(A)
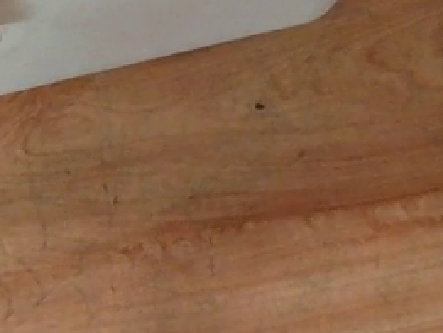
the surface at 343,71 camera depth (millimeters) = 230
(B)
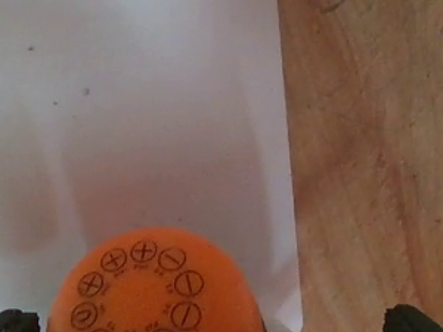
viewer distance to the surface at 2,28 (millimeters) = 90
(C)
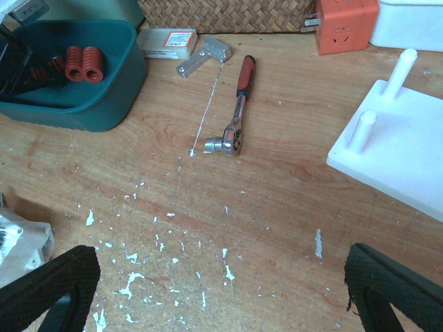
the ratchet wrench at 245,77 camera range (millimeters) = 341
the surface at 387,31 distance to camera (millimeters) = 317
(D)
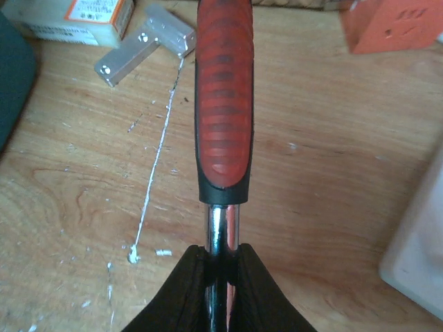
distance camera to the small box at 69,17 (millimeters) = 211
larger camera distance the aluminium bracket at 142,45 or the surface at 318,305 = aluminium bracket at 142,45
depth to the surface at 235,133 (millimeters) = 70
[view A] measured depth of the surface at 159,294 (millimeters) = 200
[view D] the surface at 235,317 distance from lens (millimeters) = 75
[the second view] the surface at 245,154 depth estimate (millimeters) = 136
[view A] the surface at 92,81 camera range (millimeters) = 221
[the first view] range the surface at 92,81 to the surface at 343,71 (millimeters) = 84
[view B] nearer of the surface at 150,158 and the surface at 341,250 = surface at 150,158
